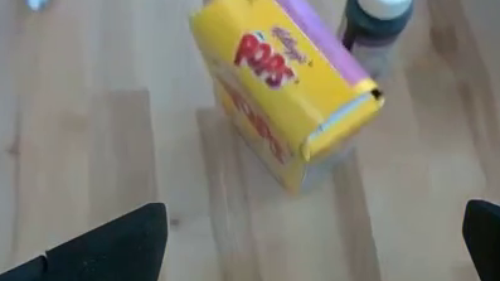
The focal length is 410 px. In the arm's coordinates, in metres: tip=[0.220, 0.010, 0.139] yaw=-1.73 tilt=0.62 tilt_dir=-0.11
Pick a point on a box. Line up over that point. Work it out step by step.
Box: at (299, 97)
Where the gripper would land: (312, 247)
Gap right in the image ≈ -0.007 m
Gap up in the image ≈ 0.046 m
Image right, in the arm's axes = (cos(yaw), sin(yaw)) = (cos(-1.73), sin(-1.73)) = (-0.159, -0.987)
Image up, in the arm's axes = (-sin(yaw), cos(yaw)) = (0.987, -0.159)
Move = gap right × image right + gap up × image up = -0.007 × (-0.159, -0.987) + 0.046 × (0.987, -0.159) = (0.047, 0.000) m
Goal = tip + move = (0.220, 0.010) + (0.047, 0.000) = (0.267, 0.010) m
Length of the move = √(0.047² + 0.000²) = 0.047 m
Already lined up (within 0.02 m)? 0.047 ≥ 0.02, so no
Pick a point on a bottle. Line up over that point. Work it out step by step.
Bottle: at (378, 13)
Where the gripper would land: (312, 247)
Gap right in the image ≈ 0.031 m
Gap up in the image ≈ 0.108 m
Image right, in the arm's axes = (cos(yaw), sin(yaw)) = (cos(-1.73), sin(-1.73)) = (-0.159, -0.987)
Image up, in the arm's axes = (-sin(yaw), cos(yaw)) = (0.987, -0.159)
Move = gap right × image right + gap up × image up = 0.031 × (-0.159, -0.987) + 0.108 × (0.987, -0.159) = (0.102, -0.048) m
Goal = tip + move = (0.220, 0.010) + (0.102, -0.048) = (0.322, -0.038) m
Length of the move = √(0.102² + (-0.048)²) = 0.113 m
Already lined up (within 0.02 m)? 0.113 ≥ 0.02, so no
